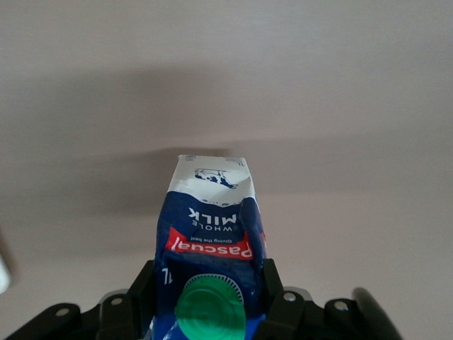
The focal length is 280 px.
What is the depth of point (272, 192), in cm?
39.8
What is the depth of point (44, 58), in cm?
31.4
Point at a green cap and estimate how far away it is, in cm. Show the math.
Pixel: (209, 312)
Opposite edges: (175, 307), (243, 307)
Span in pixels = 243 − 175 = 68 px
Actual span ≈ 3.3 cm
Depth = focal length × actual span ÷ span in pixels = 280 × 3.3 ÷ 68 = 13.6 cm
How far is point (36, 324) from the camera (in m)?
0.098
